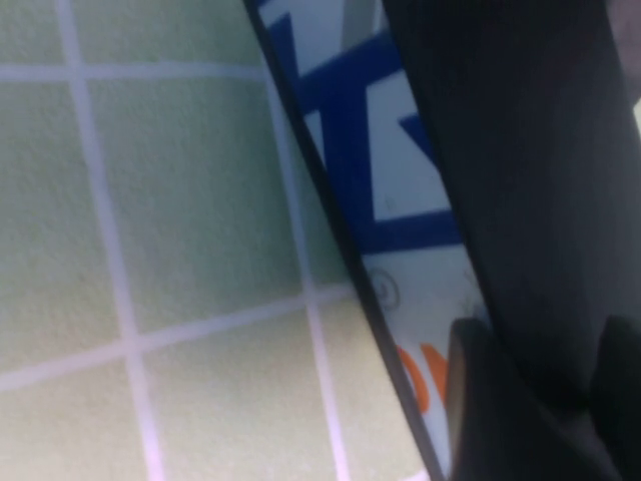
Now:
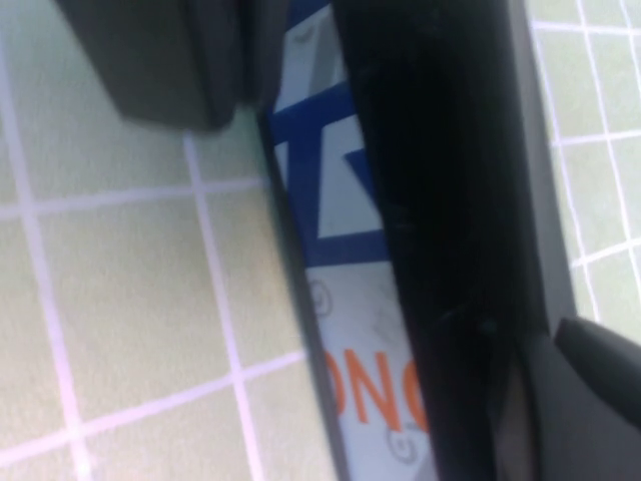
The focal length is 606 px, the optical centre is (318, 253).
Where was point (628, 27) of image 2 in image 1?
out of view
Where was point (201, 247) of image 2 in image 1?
[273, 143]
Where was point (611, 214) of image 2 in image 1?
out of view
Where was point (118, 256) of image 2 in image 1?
[180, 143]
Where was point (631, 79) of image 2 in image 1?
out of view
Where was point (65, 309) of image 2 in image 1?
[119, 199]
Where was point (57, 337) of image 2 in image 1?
[110, 232]
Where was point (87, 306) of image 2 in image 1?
[144, 199]
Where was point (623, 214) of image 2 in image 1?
out of view
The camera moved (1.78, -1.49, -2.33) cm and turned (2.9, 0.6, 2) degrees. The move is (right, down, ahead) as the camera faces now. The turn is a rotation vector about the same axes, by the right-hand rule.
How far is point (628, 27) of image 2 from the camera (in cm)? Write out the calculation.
In image 1: out of view, so can't triangulate
Depth by eye ≈ 30.5 cm
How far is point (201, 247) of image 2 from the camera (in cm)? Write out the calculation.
In image 1: (273, 143)
Lens distortion: small
Corrected for the turn = (273, 143) rotated by (-2.9, -0.6, -2) degrees = (264, 176)
Shift in y = 176 - 247 = -71 px
Pixels from centre = 176 - 253 = -77 px
Depth = (focal length × move down - pixels from centre × move ahead) / shift = (606 × (-1.49) - (-77) × (-2.33)) / (-71) = (-902.94 - 179.41) / (-71) = -1082.35 / (-71) = 15.2 cm
